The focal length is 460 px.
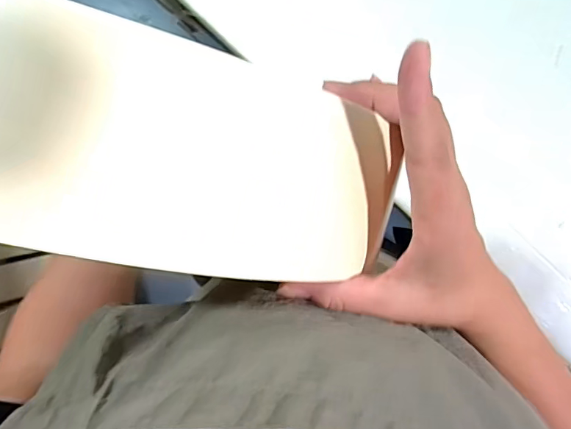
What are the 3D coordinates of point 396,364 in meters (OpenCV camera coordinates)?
(0.047, 0.064, 0.188)

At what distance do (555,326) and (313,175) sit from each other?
1.273 feet

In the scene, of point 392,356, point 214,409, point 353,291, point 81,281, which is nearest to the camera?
point 214,409

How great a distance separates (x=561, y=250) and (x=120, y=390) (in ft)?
1.47

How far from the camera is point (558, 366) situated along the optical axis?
0.865 feet

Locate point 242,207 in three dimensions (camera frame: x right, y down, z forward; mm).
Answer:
(-18, -3, 211)

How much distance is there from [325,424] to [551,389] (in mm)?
179

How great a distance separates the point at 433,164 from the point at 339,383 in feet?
0.30

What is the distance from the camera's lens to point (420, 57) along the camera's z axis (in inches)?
6.12

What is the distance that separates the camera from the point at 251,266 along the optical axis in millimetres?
227

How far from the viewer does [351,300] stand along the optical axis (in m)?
0.21

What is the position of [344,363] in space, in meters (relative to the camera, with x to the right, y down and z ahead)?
(0.024, 0.060, 0.182)

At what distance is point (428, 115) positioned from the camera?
0.543ft

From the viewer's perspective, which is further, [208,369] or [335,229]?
[335,229]

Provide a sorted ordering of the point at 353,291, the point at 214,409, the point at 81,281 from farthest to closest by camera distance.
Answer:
the point at 81,281, the point at 353,291, the point at 214,409

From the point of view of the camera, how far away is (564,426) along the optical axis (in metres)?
0.25

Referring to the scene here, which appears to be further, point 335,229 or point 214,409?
point 335,229

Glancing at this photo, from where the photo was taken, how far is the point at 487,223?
19.82 inches

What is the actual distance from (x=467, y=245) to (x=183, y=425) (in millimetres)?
135

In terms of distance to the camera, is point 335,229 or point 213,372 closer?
point 213,372

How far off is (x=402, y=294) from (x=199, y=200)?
0.10 m

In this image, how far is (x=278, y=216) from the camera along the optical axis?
21.6cm

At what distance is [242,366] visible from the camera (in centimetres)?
17.8
